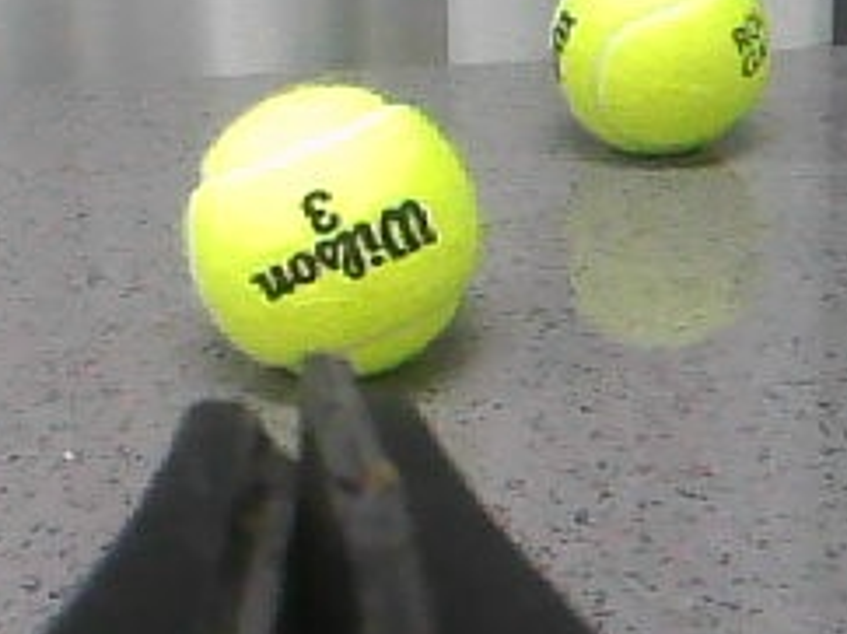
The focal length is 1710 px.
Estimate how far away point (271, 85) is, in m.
0.67
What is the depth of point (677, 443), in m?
0.36
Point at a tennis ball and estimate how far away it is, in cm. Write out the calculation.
Pixel: (330, 211)
Endpoints: (187, 229), (477, 229)
Size in pixels = 477 - 187 = 290 px
Actual size ≈ 6.6 cm
Depth = focal length · actual size / size in pixels = 1710 · 6.6 / 290 = 38.9 cm
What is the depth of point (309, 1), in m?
0.67
